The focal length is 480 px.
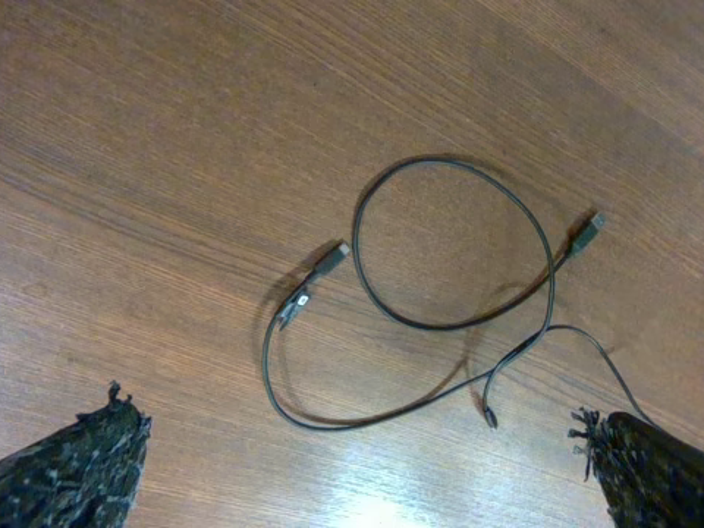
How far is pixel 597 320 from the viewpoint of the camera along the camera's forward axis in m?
0.43

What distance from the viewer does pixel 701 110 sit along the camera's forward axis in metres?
0.42

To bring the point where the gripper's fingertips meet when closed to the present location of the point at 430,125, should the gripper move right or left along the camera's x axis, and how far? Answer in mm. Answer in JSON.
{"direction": "right", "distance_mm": 56}

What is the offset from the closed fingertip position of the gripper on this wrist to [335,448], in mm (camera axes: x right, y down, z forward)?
(-19, 119, 302)

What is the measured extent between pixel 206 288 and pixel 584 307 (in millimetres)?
329

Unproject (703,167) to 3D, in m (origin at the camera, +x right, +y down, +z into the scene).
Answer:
(0.333, -0.091, 0.428)

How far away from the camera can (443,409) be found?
0.41 metres

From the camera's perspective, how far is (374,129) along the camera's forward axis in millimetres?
358

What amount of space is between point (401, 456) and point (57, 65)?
1.264 feet

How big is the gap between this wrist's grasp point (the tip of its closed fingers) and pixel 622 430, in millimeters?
48

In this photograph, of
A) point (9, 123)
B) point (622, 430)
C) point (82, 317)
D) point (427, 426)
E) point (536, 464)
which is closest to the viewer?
point (622, 430)

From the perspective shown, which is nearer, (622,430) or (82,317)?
(622,430)

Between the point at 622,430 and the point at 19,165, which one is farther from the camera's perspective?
the point at 19,165

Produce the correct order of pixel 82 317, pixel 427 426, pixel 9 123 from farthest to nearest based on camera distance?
pixel 427 426, pixel 82 317, pixel 9 123

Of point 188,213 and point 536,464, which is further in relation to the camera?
point 536,464

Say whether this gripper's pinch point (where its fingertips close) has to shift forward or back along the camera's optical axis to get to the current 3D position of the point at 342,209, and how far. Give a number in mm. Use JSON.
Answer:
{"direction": "forward", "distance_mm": 268}

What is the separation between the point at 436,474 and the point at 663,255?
297 millimetres

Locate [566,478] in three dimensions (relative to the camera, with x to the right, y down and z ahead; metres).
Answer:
(0.213, 0.213, 0.457)

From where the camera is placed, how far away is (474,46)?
362 mm

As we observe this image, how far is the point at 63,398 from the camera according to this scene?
0.34m

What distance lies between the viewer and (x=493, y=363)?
1.363 ft

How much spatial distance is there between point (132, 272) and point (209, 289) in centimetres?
5.2

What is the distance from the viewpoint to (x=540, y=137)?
387 mm

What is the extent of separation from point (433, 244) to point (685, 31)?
297 millimetres

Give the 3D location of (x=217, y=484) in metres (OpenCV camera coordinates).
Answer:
(-0.106, 0.174, 0.381)

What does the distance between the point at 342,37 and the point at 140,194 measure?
0.588 ft

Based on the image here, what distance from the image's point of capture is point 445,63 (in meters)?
0.36
